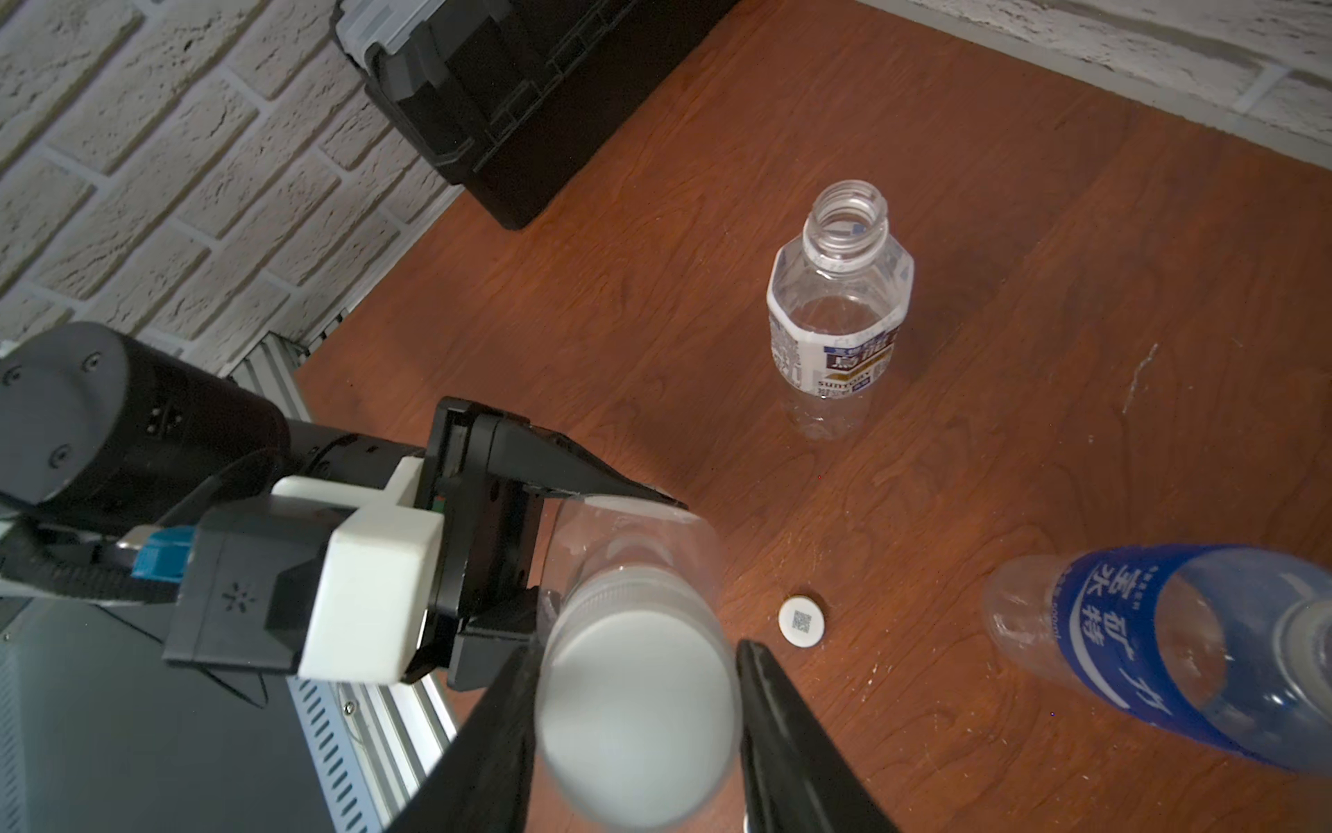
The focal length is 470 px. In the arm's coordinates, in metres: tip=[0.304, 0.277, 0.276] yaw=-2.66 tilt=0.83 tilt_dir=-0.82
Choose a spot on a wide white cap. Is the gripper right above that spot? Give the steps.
Wide white cap: at (637, 713)
Going straight down, the gripper lands at: (645, 675)
Gap right in the picture ≈ 0.003 m
Gap up in the picture ≈ -0.003 m
Picture right, in the arm's axes = (cos(yaw), sin(yaw)) = (cos(-2.66), sin(-2.66)) = (-0.886, -0.463)
Picture up, in the arm's axes = (-sin(yaw), cos(yaw)) = (0.463, -0.886)
Move = gap right · picture right + gap up · picture up = 0.003 · (-0.886, -0.463) + (-0.003) · (0.463, -0.886) = (-0.004, 0.001) m
Goal = tip + move = (0.304, 0.277) + (-0.004, 0.001) = (0.300, 0.278) m
Length of the move = √((-0.004)² + 0.001²) = 0.004 m
Lined up (within 0.02 m)? 0.004 < 0.02, so yes
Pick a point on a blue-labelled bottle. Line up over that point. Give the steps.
Blue-labelled bottle: at (1181, 648)
Going straight down, the gripper lands at: (645, 675)
Gap right in the picture ≈ 0.148 m
Gap up in the picture ≈ 0.000 m
Picture right, in the arm's axes = (cos(yaw), sin(yaw)) = (cos(-2.66), sin(-2.66)) = (-0.886, -0.463)
Picture up, in the arm's axes = (-sin(yaw), cos(yaw)) = (0.463, -0.886)
Move = gap right · picture right + gap up · picture up = 0.148 · (-0.886, -0.463) + 0.000 · (0.463, -0.886) = (-0.131, -0.069) m
Goal = tip + move = (0.304, 0.277) + (-0.131, -0.069) = (0.173, 0.208) m
Length of the move = √((-0.131)² + (-0.069)²) = 0.148 m
Already lined up (within 0.02 m)? 0.148 ≥ 0.02, so no
